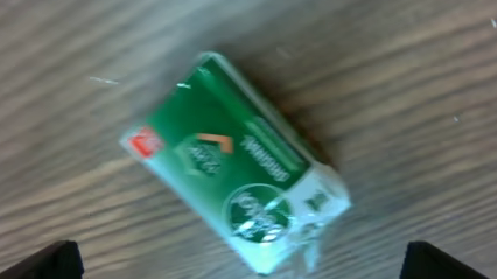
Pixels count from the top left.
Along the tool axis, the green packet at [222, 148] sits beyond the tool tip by 6cm.
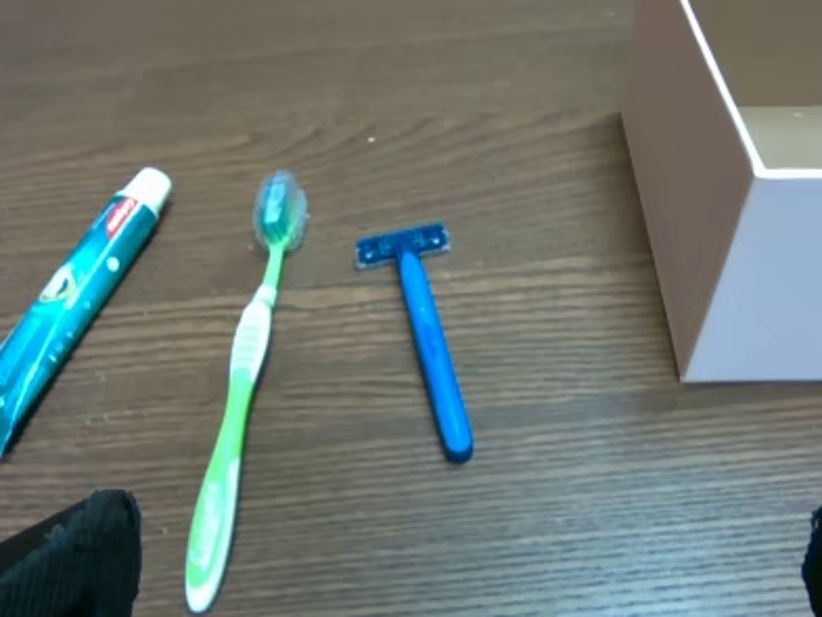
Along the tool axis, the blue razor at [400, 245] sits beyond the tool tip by 21cm.
